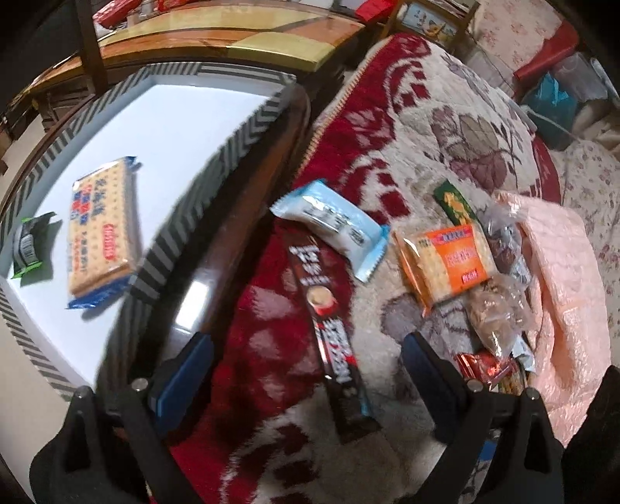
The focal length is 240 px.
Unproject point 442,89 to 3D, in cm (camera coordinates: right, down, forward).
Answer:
(21.4, -27.9, 25.0)

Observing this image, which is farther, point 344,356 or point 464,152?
point 464,152

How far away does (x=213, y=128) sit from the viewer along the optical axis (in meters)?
0.186

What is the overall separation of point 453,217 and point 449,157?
0.511ft

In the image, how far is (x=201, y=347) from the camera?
0.094 metres

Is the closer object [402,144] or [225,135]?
[225,135]

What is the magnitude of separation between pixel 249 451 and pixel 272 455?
16mm

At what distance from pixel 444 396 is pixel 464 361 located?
125 mm

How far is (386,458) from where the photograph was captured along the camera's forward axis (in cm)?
12.6

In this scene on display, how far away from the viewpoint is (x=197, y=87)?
0.689 feet

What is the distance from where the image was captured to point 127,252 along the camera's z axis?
0.379 feet

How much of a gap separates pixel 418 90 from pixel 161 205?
0.368 m

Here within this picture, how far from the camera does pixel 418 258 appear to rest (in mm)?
167

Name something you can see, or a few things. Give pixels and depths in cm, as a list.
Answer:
- red-and-cream plush blanket (426, 128): 27.7 cm

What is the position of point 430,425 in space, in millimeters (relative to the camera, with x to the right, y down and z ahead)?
(99, 127, 140)

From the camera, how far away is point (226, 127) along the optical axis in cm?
18.9

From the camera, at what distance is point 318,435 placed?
12.8 centimetres

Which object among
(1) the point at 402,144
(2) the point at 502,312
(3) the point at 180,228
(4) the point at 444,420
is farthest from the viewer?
(1) the point at 402,144
